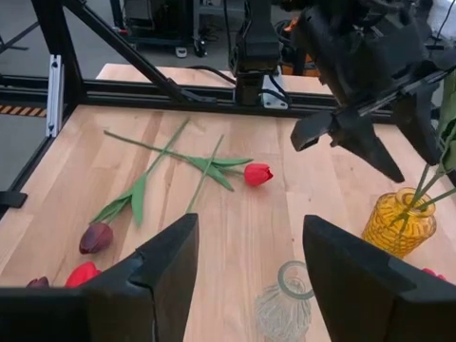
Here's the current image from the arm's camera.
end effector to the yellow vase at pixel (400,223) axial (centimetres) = 23.4
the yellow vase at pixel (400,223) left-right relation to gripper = right
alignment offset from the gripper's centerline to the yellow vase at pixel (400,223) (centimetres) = right 20.5, then down 13.6
